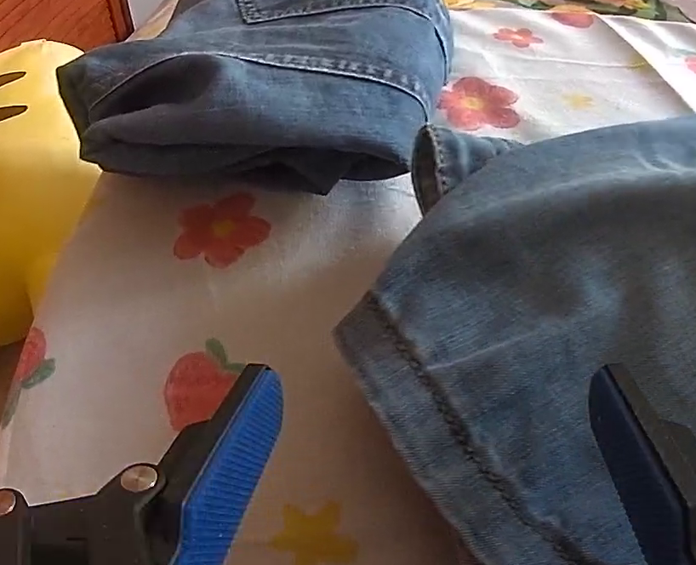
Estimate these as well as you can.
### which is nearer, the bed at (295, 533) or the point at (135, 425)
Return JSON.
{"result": "bed at (295, 533)"}

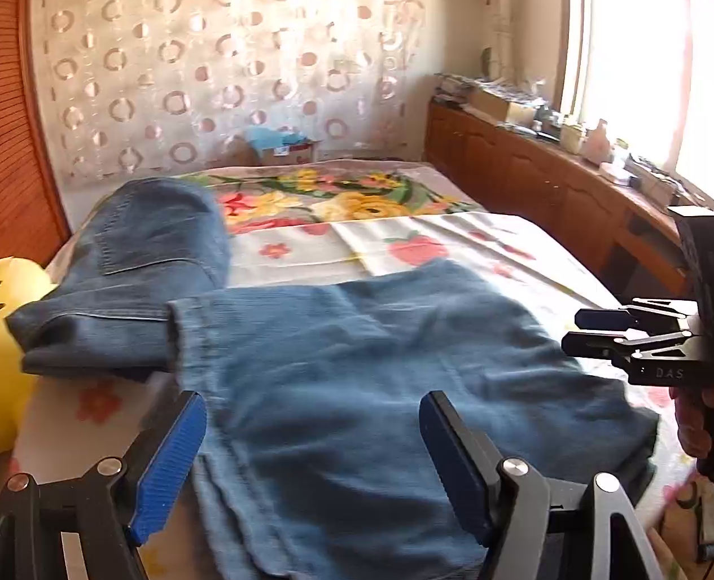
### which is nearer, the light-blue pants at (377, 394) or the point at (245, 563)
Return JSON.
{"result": "point at (245, 563)"}

